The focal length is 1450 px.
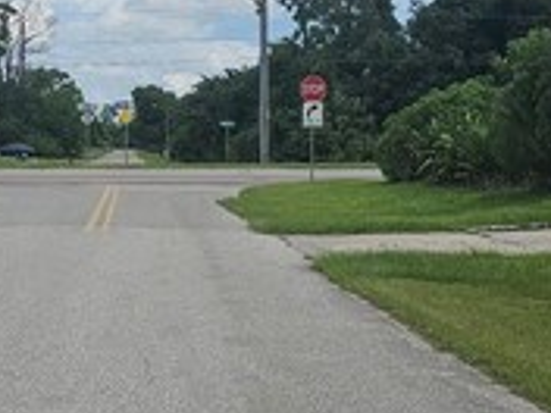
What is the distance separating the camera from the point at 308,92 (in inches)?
1499

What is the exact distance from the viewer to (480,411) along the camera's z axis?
8640 mm

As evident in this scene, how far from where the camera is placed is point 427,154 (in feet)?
127

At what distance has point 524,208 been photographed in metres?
27.5

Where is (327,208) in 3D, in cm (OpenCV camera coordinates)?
(109, 3, 3132)

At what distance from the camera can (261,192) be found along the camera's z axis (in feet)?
128

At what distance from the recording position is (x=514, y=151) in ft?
102

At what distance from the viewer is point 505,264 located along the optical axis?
18908mm

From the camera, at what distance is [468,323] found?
12.8 metres

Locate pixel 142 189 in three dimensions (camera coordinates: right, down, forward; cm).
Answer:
(-385, -50, 4161)

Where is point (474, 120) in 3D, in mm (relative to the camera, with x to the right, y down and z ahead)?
(4792, -2092, 35566)

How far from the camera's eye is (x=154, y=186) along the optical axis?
43817mm
